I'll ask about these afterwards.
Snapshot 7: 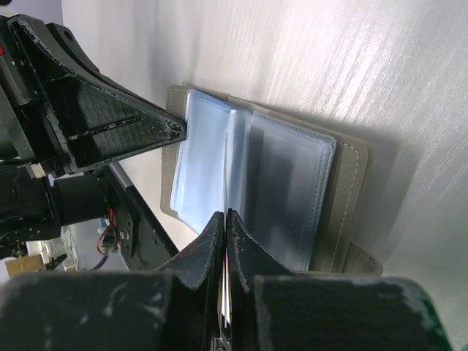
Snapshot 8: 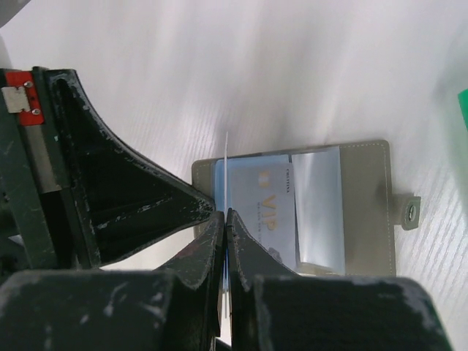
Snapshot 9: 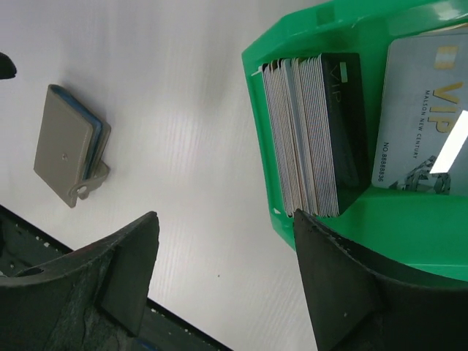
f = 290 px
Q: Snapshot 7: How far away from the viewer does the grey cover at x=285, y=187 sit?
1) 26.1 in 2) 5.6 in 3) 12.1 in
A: 2) 5.6 in
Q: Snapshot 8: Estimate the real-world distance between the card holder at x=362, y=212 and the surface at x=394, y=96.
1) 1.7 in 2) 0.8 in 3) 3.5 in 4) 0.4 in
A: 3) 3.5 in
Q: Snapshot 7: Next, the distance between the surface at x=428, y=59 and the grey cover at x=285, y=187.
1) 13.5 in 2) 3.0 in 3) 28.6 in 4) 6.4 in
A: 2) 3.0 in
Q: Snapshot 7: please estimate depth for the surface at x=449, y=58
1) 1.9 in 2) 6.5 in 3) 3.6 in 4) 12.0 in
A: 3) 3.6 in
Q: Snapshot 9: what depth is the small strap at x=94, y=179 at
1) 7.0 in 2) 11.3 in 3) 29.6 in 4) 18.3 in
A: 2) 11.3 in
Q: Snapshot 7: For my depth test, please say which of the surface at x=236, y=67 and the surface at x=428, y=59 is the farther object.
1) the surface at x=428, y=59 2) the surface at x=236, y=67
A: 2) the surface at x=236, y=67
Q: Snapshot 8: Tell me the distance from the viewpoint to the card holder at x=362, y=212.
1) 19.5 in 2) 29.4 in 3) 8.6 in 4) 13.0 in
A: 3) 8.6 in
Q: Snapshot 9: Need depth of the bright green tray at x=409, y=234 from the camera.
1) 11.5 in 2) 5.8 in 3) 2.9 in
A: 2) 5.8 in
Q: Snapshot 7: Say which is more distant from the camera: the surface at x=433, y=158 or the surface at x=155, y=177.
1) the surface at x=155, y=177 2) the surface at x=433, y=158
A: 1) the surface at x=155, y=177
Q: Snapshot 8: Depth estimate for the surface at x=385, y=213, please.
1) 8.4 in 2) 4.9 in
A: 1) 8.4 in
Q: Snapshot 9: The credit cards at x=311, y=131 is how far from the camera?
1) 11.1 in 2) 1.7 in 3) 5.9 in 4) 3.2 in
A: 3) 5.9 in
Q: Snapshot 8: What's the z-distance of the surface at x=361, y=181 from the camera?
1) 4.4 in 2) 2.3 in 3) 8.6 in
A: 3) 8.6 in
